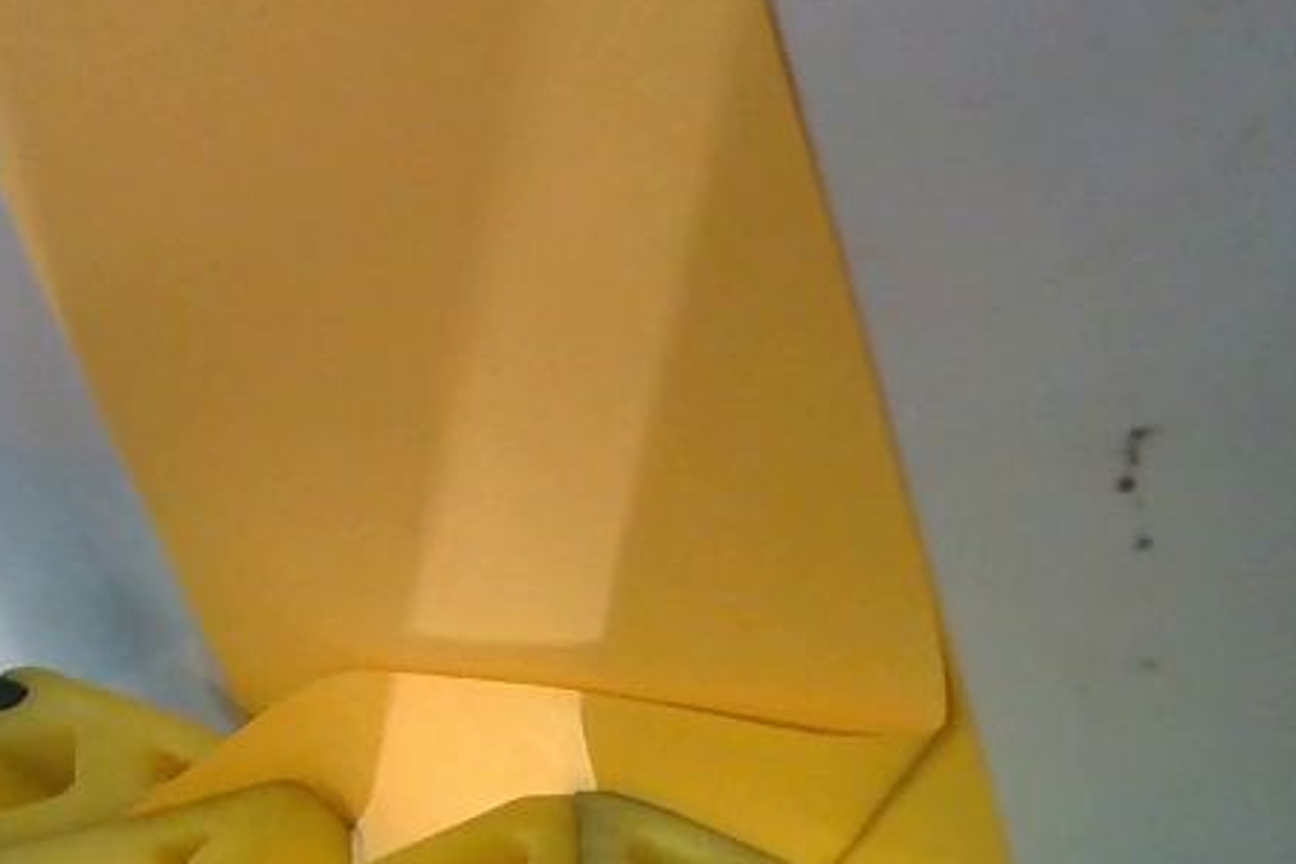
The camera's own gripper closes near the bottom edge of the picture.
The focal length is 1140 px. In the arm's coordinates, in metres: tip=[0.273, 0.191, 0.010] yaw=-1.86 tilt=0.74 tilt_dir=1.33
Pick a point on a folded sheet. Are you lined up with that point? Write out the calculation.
Folded sheet: pixel (430, 244)
Where the gripper would land if it went straight down: (591, 848)
Error right in the image ≈ -0.014 m
Error up in the image ≈ 0.048 m
Image right, in the arm's axes = (cos(yaw), sin(yaw)) = (cos(-1.86), sin(-1.86)) = (-0.285, -0.958)
Image up, in the arm's axes = (-sin(yaw), cos(yaw)) = (0.958, -0.285)
Move = error right × image right + error up × image up = -0.014 × (-0.285, -0.958) + 0.048 × (0.958, -0.285) = (0.050, 0.000) m
Goal = tip + move = (0.273, 0.191) + (0.050, 0.000) = (0.323, 0.191) m
Distance to move = √(0.050² + 0.000²) = 0.050 m
Lined up (within 0.02 m)? 0.050 ≥ 0.02, so no
